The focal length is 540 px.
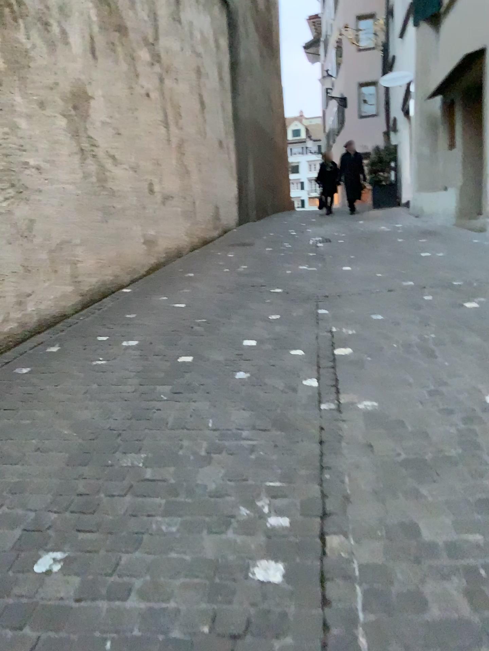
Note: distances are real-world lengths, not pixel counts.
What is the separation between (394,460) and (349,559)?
62 centimetres

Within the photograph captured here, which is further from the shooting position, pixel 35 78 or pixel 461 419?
pixel 35 78

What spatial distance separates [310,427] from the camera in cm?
255

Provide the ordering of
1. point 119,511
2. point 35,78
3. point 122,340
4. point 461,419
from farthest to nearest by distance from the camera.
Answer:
point 35,78, point 122,340, point 461,419, point 119,511

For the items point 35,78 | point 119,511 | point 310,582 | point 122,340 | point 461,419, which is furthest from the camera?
point 35,78

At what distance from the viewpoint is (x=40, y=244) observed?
4289 millimetres

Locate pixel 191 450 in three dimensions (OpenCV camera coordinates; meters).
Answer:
(-0.23, 0.58, 2.38)

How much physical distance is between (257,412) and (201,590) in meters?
1.22

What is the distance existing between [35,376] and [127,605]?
2123mm

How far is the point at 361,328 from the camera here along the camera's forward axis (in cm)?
393

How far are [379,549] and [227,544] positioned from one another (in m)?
0.49

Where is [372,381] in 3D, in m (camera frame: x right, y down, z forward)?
(0.72, 0.35, 3.01)

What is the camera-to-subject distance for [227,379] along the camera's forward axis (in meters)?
3.17

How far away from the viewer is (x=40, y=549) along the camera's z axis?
1785 mm

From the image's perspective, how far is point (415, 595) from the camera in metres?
1.51

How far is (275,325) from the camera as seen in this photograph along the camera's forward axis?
13.5ft

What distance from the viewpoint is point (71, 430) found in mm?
2623

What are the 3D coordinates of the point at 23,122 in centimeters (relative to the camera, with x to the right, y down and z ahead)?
(-169, -150, 412)

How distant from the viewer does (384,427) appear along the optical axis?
2.48m

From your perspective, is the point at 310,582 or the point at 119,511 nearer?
the point at 310,582

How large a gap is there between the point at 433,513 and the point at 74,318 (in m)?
3.61

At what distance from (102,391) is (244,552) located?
1.60 m

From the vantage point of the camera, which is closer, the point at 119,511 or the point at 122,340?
the point at 119,511
